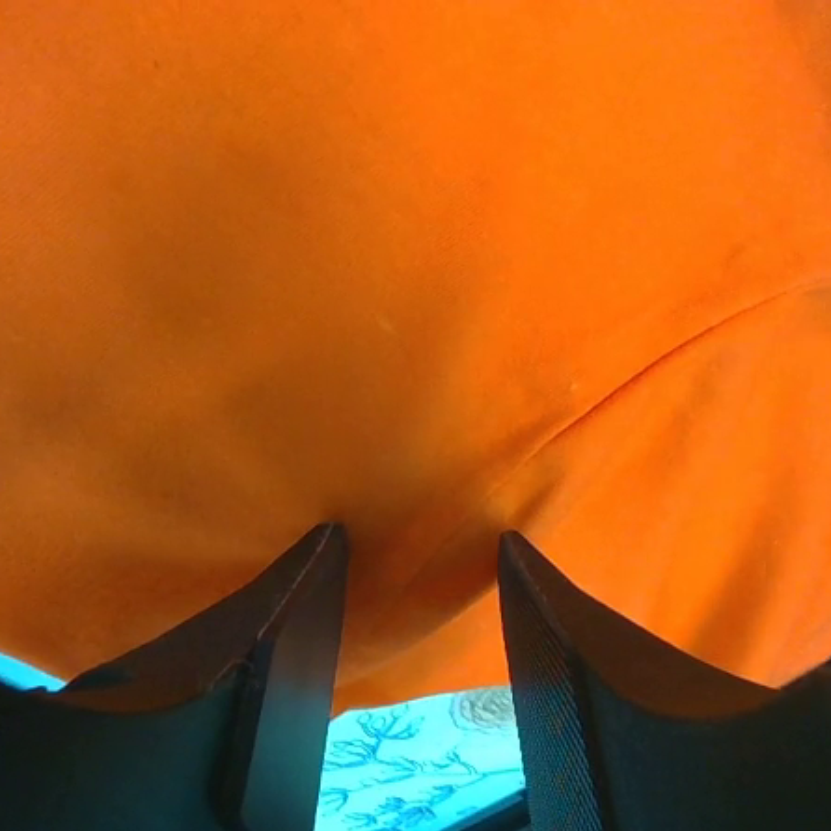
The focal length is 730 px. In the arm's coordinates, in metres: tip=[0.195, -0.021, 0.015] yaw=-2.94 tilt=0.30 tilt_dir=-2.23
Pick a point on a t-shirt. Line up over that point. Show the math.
T-shirt: at (651, 287)
Spot straight below the gripper: (416, 542)
Offset right in the image ≈ 0.044 m
Offset up in the image ≈ 0.050 m
Image right, in the arm's axes = (cos(yaw), sin(yaw)) = (cos(-2.94), sin(-2.94)) = (-0.980, -0.200)
Image up, in the arm's axes = (-sin(yaw), cos(yaw)) = (0.200, -0.980)
Move = offset right * image right + offset up * image up = 0.044 * (-0.980, -0.200) + 0.050 * (0.200, -0.980) = (-0.033, -0.058) m
Target = tip + move = (0.195, -0.021) + (-0.033, -0.058) = (0.162, -0.079) m
Length of the move = sqrt((-0.033)^2 + (-0.058)^2) = 0.067 m
Lined up before the move (within 0.02 m)? 0.067 >= 0.02, so no
